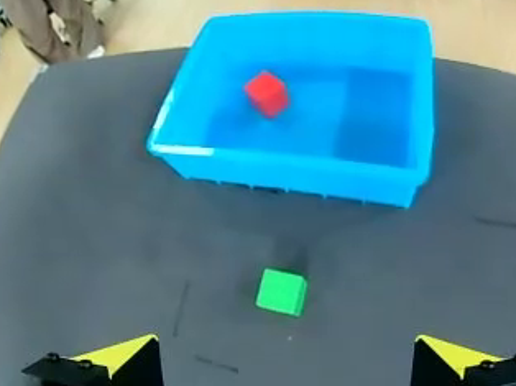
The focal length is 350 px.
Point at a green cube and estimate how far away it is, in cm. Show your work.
Position in the image: (281, 291)
Edge pixels: (259, 286), (305, 297)
Apparent span = √((305 − 259)² + (297 − 286)²) = 47 px
Physical span ≈ 3.6 cm
Depth = focal length × physical span ÷ apparent span = 350 × 3.6 ÷ 47 = 26.8 cm
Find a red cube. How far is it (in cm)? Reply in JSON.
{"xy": [267, 92], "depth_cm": 31.4}
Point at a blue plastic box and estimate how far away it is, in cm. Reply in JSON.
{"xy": [285, 178], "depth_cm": 28.1}
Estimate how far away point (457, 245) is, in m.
0.271
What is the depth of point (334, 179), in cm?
26.4
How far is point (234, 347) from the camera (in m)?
0.279
